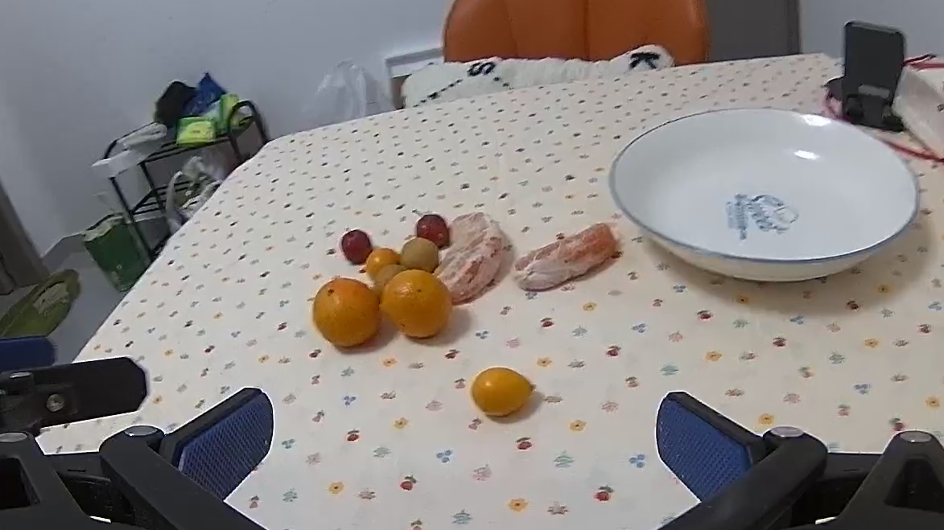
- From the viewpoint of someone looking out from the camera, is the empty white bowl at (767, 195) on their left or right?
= right
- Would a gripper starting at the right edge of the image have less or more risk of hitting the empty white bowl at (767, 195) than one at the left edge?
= more
